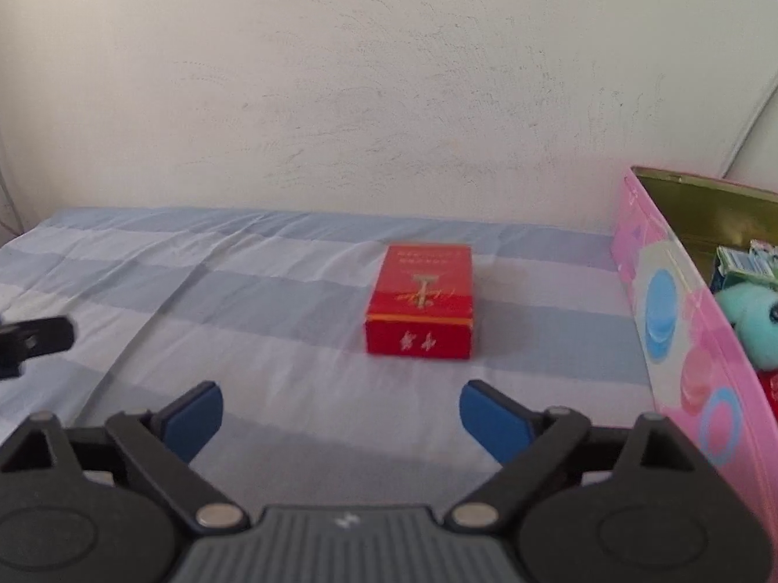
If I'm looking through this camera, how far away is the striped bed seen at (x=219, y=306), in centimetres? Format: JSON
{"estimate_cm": 27.5}
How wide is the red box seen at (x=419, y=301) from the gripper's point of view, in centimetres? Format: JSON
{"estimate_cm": 5.3}
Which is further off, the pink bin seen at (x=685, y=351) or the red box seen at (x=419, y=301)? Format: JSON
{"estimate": "red box"}
